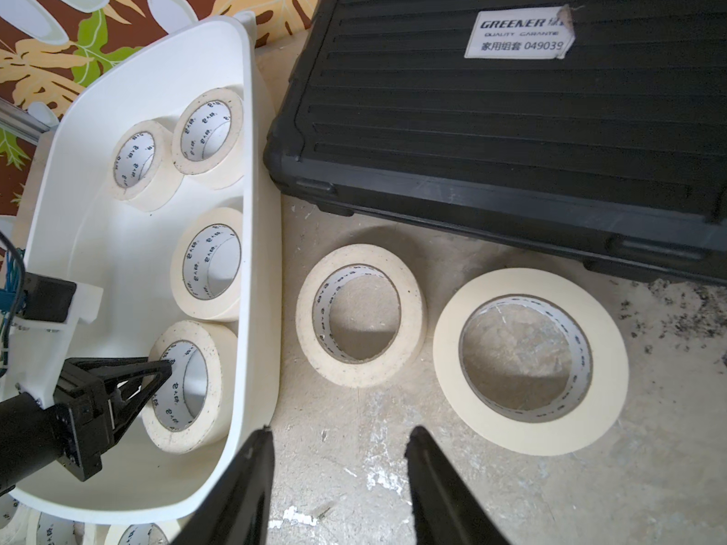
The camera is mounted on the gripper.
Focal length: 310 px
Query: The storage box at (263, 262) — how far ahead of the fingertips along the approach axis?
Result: 182mm.
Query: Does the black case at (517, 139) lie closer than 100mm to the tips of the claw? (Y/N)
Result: N.
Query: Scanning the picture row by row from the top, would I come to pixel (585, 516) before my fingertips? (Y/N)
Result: N.
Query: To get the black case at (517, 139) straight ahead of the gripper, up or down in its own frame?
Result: Up.
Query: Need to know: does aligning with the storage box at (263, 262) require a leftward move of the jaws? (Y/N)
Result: Y.
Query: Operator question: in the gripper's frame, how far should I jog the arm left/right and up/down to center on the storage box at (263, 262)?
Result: Left: 65mm / down: 28mm.
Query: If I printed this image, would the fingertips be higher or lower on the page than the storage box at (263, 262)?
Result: Lower.
